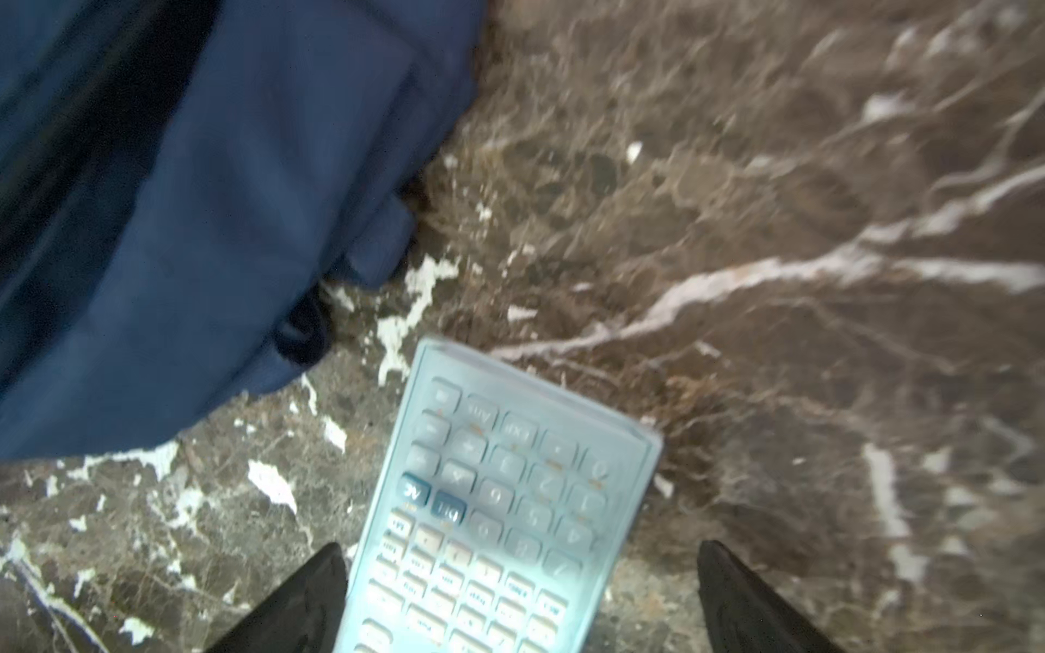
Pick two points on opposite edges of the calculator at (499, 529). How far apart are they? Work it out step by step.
Physical size ≈ 8.1 cm
Opposite edges: (375, 492), (613, 563)
Size in the image = √((613 − 375)² + (563 − 492)²) = 248 px
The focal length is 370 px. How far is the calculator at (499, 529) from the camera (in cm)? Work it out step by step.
Distance from the camera = focal length × physical size ÷ size in the image = 370 × 8.1 ÷ 248 = 12.1 cm
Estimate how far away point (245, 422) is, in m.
0.15
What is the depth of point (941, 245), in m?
0.10
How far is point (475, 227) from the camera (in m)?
0.13
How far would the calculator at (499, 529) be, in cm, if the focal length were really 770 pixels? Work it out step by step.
Distance from the camera = focal length × physical size ÷ size in the image = 770 × 8.1 ÷ 248 = 25.1 cm
